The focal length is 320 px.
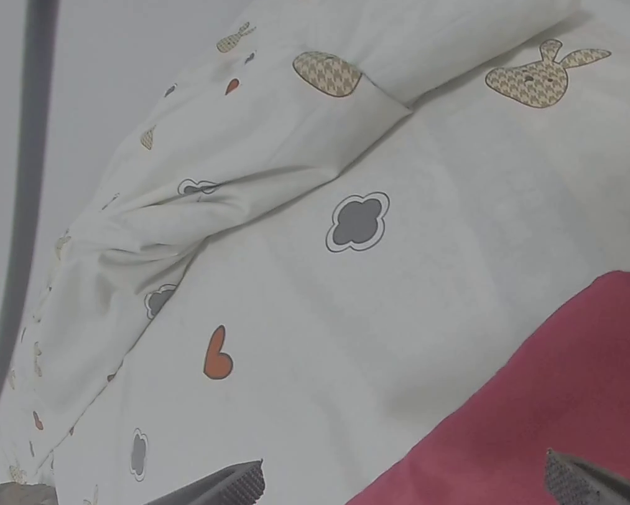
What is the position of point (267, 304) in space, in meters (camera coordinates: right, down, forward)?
(-0.033, 0.035, 0.222)

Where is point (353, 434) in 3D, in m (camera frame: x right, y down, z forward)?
(0.015, 0.085, 0.136)

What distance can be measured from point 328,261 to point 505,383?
0.13 meters

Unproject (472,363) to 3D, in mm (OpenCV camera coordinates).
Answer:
(64, 45, 116)

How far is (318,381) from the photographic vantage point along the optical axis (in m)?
0.16

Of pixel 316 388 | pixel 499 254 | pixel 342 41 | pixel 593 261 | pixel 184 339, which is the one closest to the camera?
pixel 593 261

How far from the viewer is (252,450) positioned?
17.3cm

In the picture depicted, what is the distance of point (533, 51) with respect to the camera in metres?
0.18

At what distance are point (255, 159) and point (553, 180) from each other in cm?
19.3

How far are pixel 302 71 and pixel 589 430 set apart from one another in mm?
251

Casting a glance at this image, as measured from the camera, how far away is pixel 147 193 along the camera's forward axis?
298mm

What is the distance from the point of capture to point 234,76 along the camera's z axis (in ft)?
1.25

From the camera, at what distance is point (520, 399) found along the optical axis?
0.09m

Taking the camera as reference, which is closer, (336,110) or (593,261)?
(593,261)

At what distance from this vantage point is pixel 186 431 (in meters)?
0.22

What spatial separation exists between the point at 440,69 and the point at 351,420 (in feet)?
0.72

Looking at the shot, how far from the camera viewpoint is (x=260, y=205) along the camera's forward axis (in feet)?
0.85

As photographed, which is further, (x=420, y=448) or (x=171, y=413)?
(x=171, y=413)

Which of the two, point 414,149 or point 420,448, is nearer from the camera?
point 420,448

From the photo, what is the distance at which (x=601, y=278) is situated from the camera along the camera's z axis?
0.309 feet

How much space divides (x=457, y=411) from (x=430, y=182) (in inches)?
5.06

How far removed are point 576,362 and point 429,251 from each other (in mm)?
90

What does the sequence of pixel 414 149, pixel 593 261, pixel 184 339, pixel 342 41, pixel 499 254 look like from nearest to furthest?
1. pixel 593 261
2. pixel 499 254
3. pixel 414 149
4. pixel 342 41
5. pixel 184 339
